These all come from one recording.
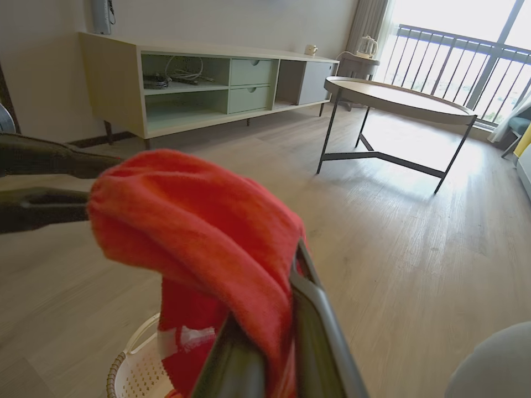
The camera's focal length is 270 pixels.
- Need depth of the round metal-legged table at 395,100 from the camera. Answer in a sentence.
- Looking through the camera, the round metal-legged table at 395,100 is about 1.21m away.
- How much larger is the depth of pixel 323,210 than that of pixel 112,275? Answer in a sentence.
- Pixel 323,210 is more remote from the camera than pixel 112,275 by 0.43m.
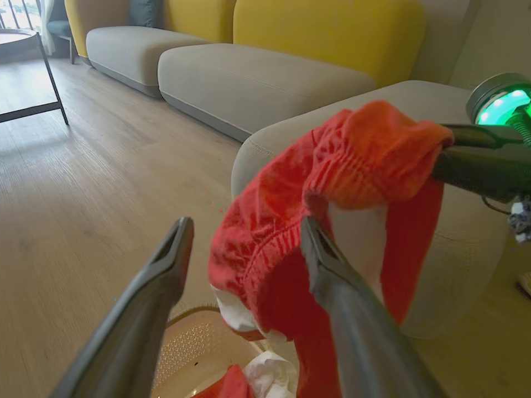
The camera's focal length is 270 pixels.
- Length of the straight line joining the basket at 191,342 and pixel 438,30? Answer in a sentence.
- The distance separating the basket at 191,342 and pixel 438,30 is roughly 1.73m.
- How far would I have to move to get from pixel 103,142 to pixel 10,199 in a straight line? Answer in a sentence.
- Measured point to point, pixel 103,142 and pixel 10,199 are 0.48m apart.
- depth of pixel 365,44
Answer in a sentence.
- The range from the camera to pixel 365,44 is 1.30m.
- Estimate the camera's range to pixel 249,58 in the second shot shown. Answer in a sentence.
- Pixel 249,58 in the second shot shown lies at roughly 1.30m from the camera.
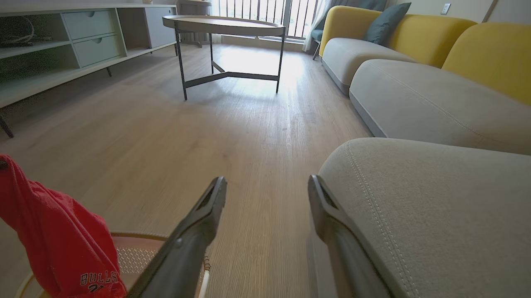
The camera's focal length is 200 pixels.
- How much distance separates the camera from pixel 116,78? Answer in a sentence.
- From where the picture was taken, pixel 116,78 is about 1.68m away.
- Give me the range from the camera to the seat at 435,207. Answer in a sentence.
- Looking through the camera, the seat at 435,207 is about 0.27m away.
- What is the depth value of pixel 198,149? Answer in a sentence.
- From the lens, pixel 198,149 is about 0.95m away.
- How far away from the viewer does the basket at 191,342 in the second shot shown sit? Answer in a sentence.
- The estimated depth of the basket at 191,342 in the second shot shown from the camera is 0.53m.
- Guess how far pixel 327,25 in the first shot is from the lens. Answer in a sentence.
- Along the camera's viewing axis, pixel 327,25 in the first shot is 2.87m out.
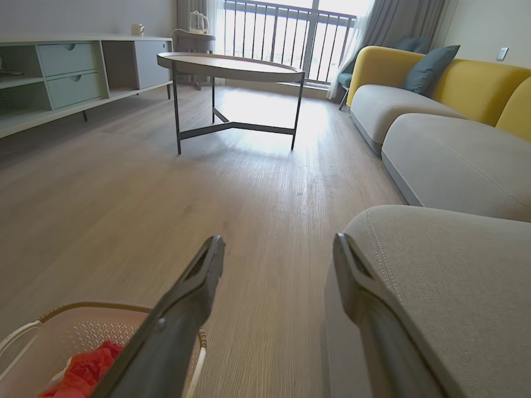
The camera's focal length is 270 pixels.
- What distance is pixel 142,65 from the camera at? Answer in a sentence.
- Along the camera's viewing axis, pixel 142,65 is 2.04m out.
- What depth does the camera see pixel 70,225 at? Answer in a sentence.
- By my estimate, pixel 70,225 is 0.92m from the camera.
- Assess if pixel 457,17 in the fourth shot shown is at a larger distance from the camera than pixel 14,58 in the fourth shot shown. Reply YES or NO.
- YES
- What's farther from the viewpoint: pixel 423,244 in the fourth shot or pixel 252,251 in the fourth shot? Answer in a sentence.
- In terms of distance to the camera, between pixel 423,244 in the fourth shot and pixel 252,251 in the fourth shot the larger belongs to pixel 252,251 in the fourth shot.
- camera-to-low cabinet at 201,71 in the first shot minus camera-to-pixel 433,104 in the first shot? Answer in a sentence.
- The low cabinet at 201,71 in the first shot is more remote from the camera than pixel 433,104 in the first shot by 0.23m.
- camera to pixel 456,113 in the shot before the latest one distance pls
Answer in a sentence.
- Looking through the camera, pixel 456,113 in the shot before the latest one is about 0.63m away.
